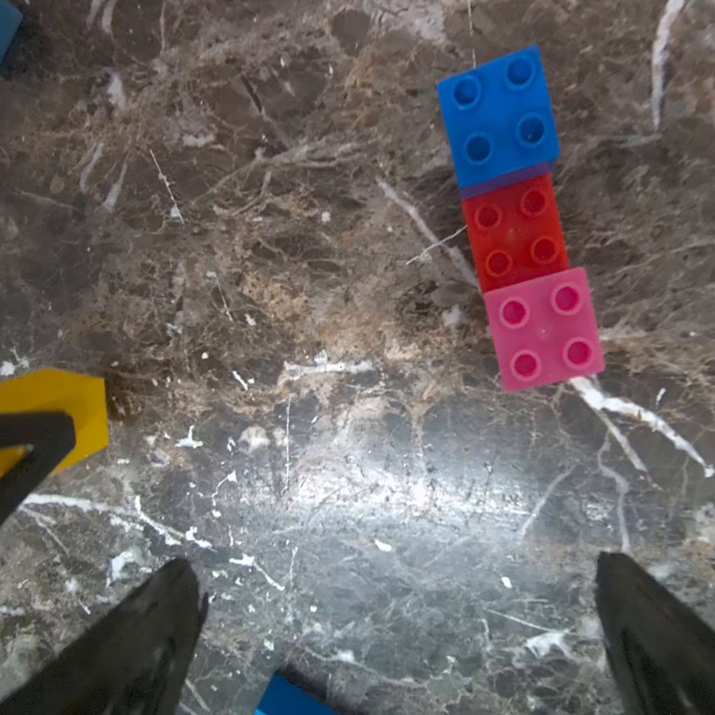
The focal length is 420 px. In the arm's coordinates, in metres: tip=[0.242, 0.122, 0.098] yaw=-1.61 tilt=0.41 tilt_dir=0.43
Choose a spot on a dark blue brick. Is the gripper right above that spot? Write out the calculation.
Dark blue brick: at (495, 102)
Going straight down, the gripper lands at: (439, 444)
Offset right in the image ≈ 0.019 m
Offset up in the image ≈ 0.117 m
Image right, in the arm's axes = (cos(yaw), sin(yaw)) = (cos(-1.61), sin(-1.61)) = (-0.039, -0.999)
Image up, in the arm's axes = (-sin(yaw), cos(yaw)) = (0.999, -0.039)
Move = offset right × image right + offset up × image up = 0.019 × (-0.039, -0.999) + 0.117 × (0.999, -0.039) = (0.116, -0.024) m
New position = tip + move = (0.242, 0.122) + (0.116, -0.024) = (0.358, 0.098) m
Length of the move = √(0.116² + (-0.024)²) = 0.118 m
Lined up (within 0.02 m)? 0.118 ≥ 0.02, so no
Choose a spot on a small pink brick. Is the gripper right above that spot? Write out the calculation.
Small pink brick: at (541, 312)
Going straight down, the gripper lands at: (439, 444)
Offset right in the image ≈ 0.036 m
Offset up in the image ≈ 0.055 m
Image right, in the arm's axes = (cos(yaw), sin(yaw)) = (cos(-1.61), sin(-1.61)) = (-0.039, -0.999)
Image up, in the arm's axes = (-sin(yaw), cos(yaw)) = (0.999, -0.039)
Move = offset right × image right + offset up × image up = 0.036 × (-0.039, -0.999) + 0.055 × (0.999, -0.039) = (0.054, -0.038) m
New position = tip + move = (0.242, 0.122) + (0.054, -0.038) = (0.296, 0.084) m
Length of the move = √(0.054² + (-0.038)²) = 0.066 m
Lined up (within 0.02 m)? 0.066 ≥ 0.02, so no
